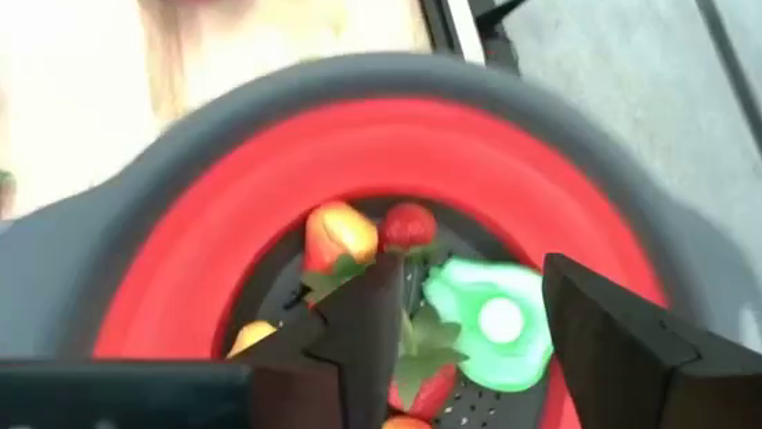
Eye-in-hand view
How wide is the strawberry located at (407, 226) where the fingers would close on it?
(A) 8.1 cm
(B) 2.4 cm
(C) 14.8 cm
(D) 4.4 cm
B
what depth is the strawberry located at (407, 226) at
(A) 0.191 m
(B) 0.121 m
A
